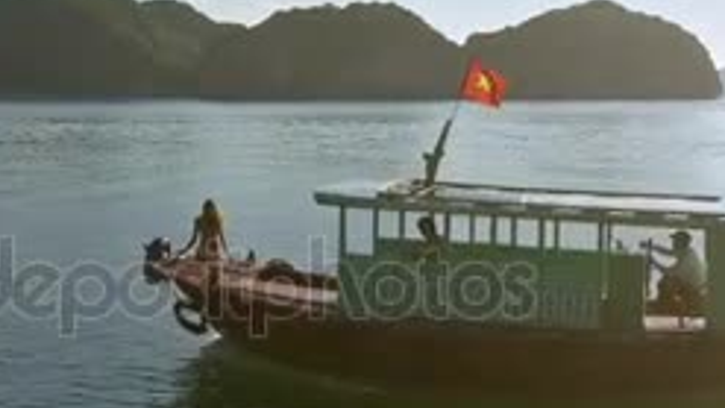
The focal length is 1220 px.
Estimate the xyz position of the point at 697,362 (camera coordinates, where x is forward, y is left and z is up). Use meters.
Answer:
(26.57, -6.90, -3.25)

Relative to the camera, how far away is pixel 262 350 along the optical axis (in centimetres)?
2830

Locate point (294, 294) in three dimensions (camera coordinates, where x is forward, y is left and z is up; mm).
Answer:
(28120, 1568, -2066)

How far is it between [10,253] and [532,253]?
27.1 m

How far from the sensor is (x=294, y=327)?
27.1 m

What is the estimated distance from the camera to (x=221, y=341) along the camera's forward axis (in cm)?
3101

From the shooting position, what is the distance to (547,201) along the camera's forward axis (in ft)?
86.9

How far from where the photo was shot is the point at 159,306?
36404mm

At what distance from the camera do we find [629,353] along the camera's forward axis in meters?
26.1

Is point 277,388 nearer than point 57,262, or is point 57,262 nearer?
point 277,388

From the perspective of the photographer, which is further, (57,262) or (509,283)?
(57,262)

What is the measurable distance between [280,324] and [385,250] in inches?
116

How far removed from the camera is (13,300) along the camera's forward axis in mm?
36806

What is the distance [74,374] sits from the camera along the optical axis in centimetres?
2803

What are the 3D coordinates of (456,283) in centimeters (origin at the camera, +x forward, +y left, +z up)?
(2642, -195, -166)

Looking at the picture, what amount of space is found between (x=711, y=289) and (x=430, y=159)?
6.42m

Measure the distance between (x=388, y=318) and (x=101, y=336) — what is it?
947 centimetres

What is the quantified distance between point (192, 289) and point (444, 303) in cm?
610

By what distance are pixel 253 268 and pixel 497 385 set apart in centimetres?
737

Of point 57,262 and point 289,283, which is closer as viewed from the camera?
point 289,283

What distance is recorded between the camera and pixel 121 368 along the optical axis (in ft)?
94.6
